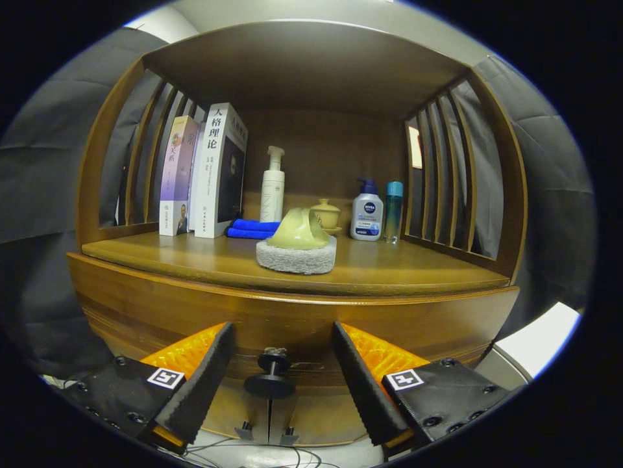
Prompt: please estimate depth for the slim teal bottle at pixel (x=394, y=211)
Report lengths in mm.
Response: Approx. 411 millimeters

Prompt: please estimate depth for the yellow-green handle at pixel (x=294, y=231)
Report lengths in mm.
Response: Approx. 187 millimeters

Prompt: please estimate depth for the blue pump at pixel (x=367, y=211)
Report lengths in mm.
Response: Approx. 401 millimeters

